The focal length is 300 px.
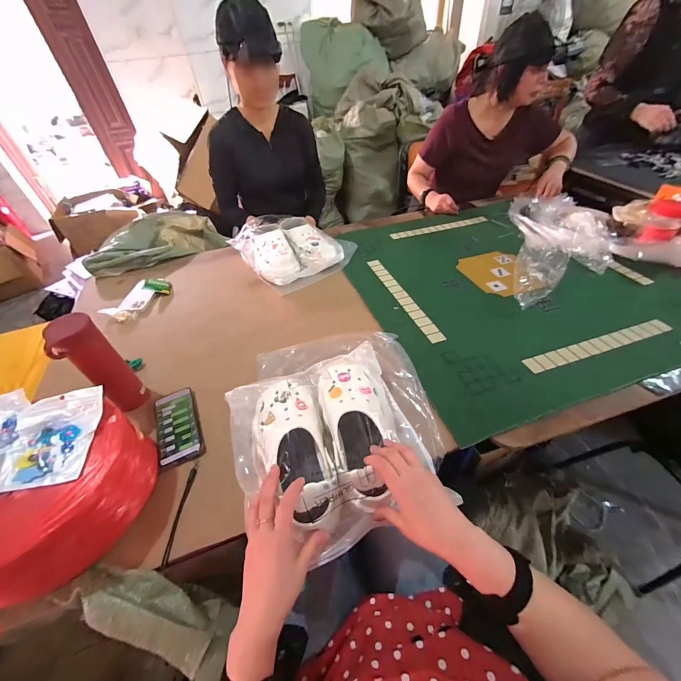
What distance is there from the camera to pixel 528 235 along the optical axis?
111.7 cm

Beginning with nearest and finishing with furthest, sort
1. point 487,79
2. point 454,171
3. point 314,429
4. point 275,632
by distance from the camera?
point 275,632 < point 314,429 < point 487,79 < point 454,171

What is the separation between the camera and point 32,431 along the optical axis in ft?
1.503

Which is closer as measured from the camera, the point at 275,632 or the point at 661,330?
the point at 275,632

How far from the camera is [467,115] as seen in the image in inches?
50.92

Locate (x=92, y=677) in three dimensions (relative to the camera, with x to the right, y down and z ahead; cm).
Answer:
(-50.5, 68.8, 62.1)

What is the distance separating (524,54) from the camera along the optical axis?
3.463 ft

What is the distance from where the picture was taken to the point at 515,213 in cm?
124.8

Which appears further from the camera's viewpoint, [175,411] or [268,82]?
[268,82]

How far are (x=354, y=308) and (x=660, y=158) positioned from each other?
1.607 metres

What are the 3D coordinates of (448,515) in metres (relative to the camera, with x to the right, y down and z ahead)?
(0.134, 0.219, 0.381)

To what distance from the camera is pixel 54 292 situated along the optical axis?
1195mm

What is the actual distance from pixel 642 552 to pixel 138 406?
5.659ft

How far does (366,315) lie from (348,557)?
536mm

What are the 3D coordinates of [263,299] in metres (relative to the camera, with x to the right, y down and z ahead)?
(-0.222, -0.119, 0.878)

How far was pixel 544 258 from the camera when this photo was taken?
40.16 inches

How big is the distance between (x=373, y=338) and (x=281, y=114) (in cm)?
98.1

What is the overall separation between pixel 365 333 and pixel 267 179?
3.003 ft

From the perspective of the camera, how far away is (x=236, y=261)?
1.082 m

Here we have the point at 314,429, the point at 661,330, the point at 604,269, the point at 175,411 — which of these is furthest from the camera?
the point at 604,269

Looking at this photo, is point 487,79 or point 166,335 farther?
point 487,79

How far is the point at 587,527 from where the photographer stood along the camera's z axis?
3.548ft

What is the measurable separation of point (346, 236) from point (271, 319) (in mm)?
508
